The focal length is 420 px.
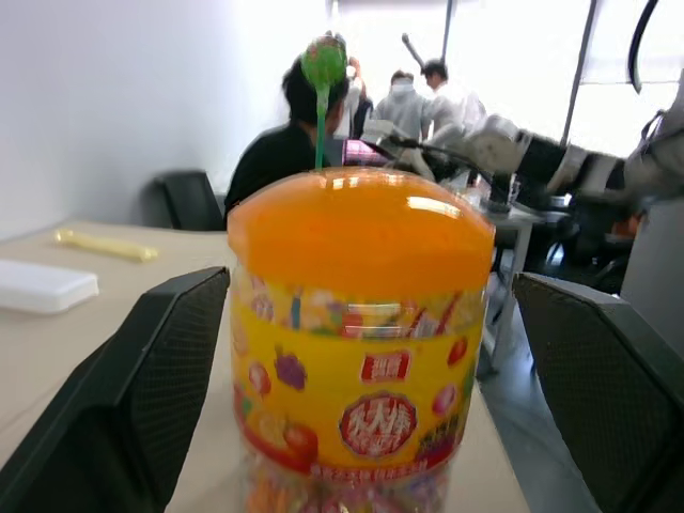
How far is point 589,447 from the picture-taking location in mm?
72

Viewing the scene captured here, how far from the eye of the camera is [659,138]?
0.373 meters

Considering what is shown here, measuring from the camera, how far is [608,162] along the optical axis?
0.416 meters

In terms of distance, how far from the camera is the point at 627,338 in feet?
0.214

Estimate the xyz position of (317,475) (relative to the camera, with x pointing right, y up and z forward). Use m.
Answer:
(-0.008, -0.070, 0.134)

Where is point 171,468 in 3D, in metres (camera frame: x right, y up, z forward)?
(-0.028, -0.035, 0.069)

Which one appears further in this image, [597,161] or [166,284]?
[597,161]

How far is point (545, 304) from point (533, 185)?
1.332 ft

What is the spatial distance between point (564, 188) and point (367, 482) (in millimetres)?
407

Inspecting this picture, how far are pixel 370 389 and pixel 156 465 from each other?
69 millimetres

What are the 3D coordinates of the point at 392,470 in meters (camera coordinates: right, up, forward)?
(0.016, -0.067, 0.131)

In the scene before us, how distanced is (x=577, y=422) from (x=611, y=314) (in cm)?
2.1

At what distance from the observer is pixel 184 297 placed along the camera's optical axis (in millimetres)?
75

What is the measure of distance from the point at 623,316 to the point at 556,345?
0.58 inches

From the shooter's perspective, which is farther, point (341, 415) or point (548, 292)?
point (341, 415)

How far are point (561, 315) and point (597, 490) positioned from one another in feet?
0.100

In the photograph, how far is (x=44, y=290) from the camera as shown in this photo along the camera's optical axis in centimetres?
46.9

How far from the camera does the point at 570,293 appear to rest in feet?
0.269

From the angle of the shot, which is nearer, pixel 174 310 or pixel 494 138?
pixel 174 310

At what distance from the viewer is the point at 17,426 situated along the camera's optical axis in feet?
0.945

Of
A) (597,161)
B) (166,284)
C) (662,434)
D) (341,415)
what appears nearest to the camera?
(662,434)

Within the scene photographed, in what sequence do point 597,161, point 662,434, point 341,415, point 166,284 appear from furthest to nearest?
1. point 597,161
2. point 341,415
3. point 166,284
4. point 662,434

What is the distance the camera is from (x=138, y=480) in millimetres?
64
